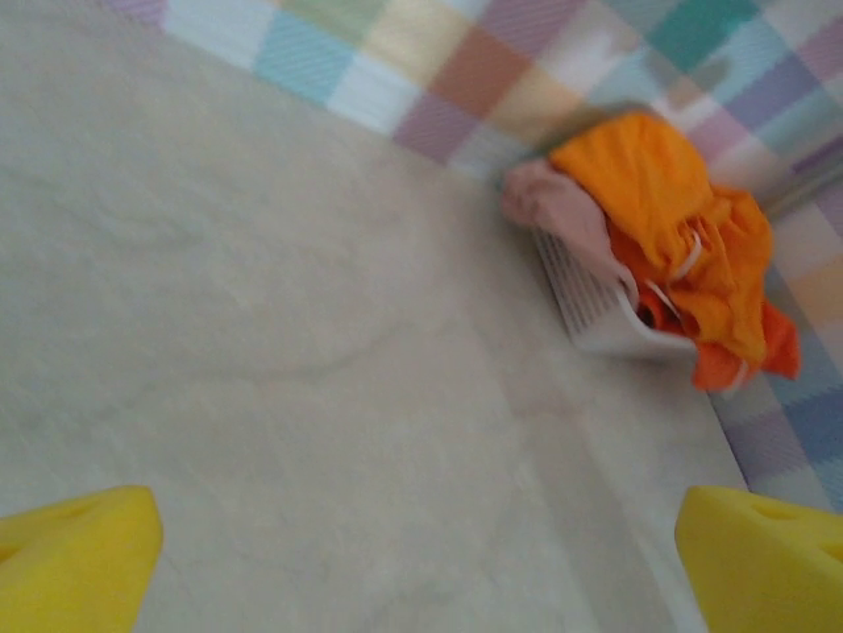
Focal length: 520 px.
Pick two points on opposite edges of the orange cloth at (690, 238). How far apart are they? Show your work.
Real span: about 39.6 cm
Edges: (613, 121), (777, 371)
Span in pixels = sqrt((777 - 613)^2 + (371 - 121)^2) = 299 px
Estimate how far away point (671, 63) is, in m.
0.598
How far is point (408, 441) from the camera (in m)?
0.427
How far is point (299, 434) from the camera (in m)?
0.373
